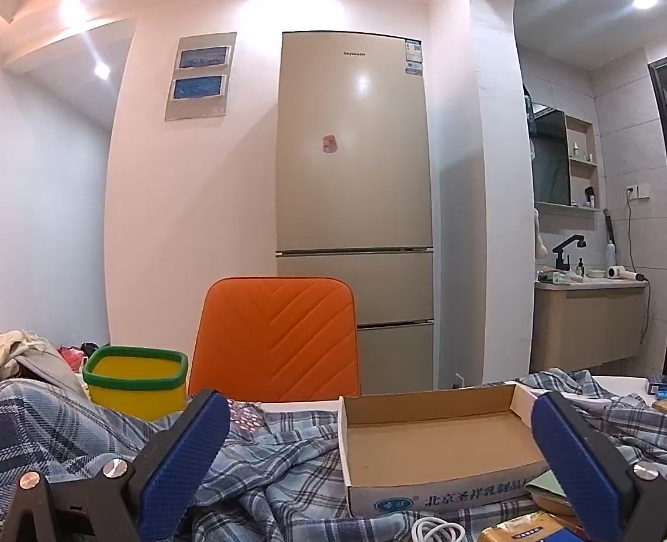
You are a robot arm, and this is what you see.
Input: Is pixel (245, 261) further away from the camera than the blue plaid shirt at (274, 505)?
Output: Yes.
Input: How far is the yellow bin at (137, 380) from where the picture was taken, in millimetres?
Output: Around 354 mm.
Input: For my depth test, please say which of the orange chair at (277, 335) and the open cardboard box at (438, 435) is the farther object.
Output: The orange chair.
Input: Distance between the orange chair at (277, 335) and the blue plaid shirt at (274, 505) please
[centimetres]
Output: Around 47.1 cm.
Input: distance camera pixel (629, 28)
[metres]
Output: Around 1.178 m.
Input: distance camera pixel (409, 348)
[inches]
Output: Around 46.3 in.
